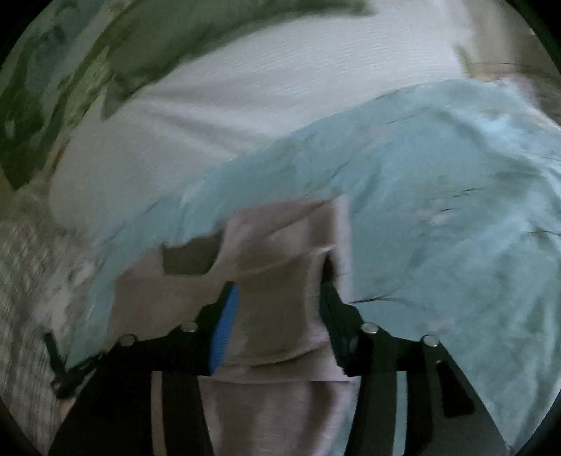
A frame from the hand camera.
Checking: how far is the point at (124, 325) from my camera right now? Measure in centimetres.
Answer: 29.0 centimetres
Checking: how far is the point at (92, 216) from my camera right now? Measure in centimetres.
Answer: 51.8 centimetres
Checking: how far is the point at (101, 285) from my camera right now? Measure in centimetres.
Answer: 46.5 centimetres
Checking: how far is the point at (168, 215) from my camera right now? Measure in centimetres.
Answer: 45.2 centimetres
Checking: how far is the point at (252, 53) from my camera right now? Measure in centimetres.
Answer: 33.7 centimetres
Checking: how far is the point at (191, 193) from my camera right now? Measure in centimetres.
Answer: 45.6 centimetres
